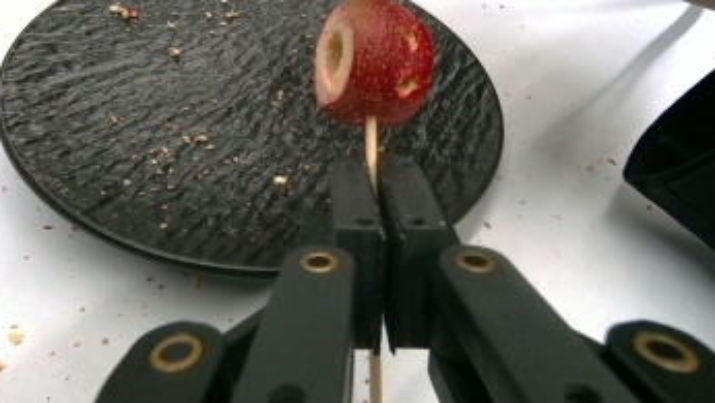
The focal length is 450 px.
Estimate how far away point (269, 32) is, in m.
0.239
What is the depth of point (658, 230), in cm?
19.7
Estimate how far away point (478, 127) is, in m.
0.195
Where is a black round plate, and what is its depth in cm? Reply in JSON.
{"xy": [174, 149], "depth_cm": 17.1}
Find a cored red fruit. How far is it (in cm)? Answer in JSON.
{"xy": [375, 46], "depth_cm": 9.1}
